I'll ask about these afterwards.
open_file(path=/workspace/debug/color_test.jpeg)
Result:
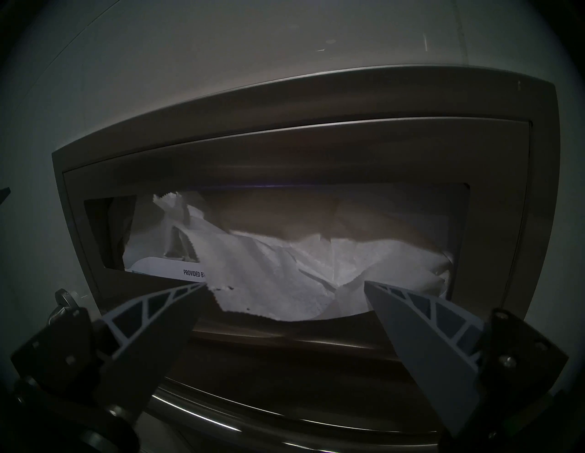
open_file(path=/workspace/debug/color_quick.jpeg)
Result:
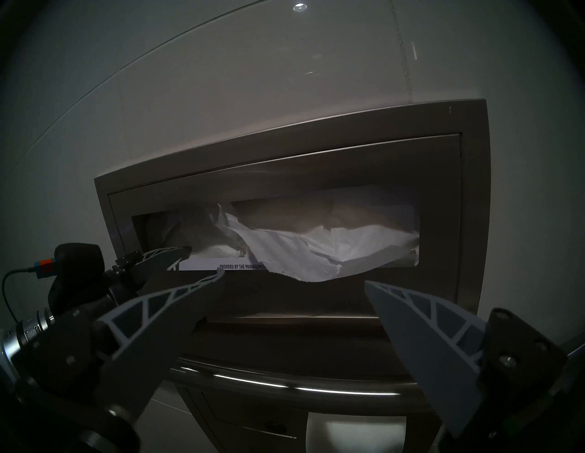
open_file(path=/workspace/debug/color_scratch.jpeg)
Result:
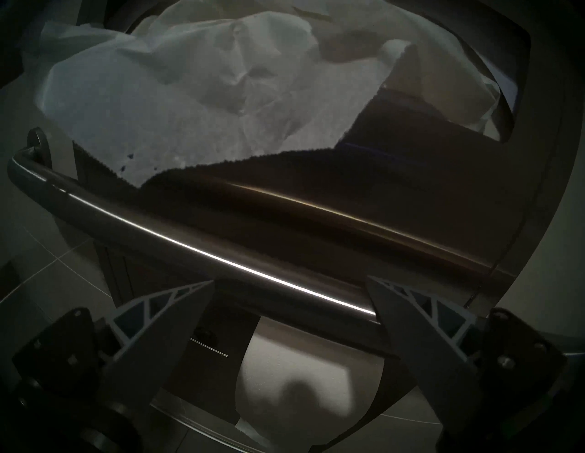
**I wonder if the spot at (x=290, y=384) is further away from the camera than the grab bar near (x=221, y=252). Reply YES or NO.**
YES

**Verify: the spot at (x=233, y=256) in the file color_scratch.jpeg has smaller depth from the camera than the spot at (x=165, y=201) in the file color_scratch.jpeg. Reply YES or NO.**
YES

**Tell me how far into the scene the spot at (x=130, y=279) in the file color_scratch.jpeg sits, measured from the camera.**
Somewhere near 27.5 cm.

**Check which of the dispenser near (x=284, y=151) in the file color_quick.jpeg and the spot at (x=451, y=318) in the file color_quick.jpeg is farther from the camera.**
The dispenser near (x=284, y=151) in the file color_quick.jpeg is the more distant one.

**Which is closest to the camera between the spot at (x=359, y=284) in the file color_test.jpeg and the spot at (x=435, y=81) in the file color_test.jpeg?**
I'd say the spot at (x=435, y=81) in the file color_test.jpeg.

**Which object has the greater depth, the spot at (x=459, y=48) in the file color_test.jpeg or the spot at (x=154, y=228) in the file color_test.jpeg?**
The spot at (x=154, y=228) in the file color_test.jpeg sits farther back.

